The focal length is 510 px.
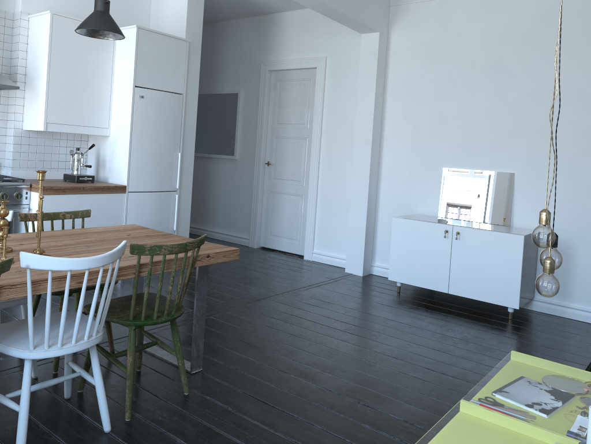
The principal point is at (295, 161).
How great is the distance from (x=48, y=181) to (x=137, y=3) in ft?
7.15

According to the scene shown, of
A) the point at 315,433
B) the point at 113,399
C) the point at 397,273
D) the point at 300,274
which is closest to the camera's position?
the point at 315,433

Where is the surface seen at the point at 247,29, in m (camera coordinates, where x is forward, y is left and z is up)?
(6.97, 0.66, 1.80)

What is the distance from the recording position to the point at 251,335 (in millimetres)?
3534

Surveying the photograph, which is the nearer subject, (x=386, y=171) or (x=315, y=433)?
(x=315, y=433)

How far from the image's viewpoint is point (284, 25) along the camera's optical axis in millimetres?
6567

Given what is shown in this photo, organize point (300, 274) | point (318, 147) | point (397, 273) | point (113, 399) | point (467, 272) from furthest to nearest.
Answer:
point (318, 147) → point (300, 274) → point (397, 273) → point (467, 272) → point (113, 399)

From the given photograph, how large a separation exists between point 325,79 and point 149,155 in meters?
2.35

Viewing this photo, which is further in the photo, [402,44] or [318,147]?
[318,147]

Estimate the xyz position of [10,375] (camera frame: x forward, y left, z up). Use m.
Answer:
(2.71, 1.52, -1.14)

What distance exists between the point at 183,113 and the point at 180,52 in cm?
61

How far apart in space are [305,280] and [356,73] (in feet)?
7.92

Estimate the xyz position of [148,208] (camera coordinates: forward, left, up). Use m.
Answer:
(4.93, 1.43, -0.46)

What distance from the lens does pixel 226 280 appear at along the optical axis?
4.97 meters

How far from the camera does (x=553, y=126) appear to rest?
181 inches

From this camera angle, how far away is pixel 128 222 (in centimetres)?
479

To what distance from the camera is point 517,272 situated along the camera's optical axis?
13.8 ft

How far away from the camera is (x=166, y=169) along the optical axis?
508 cm

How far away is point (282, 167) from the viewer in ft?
21.6

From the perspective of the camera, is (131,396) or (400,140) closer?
(131,396)

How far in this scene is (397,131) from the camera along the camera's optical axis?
5.54 m

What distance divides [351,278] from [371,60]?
236 centimetres

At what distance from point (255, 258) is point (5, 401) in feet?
13.4
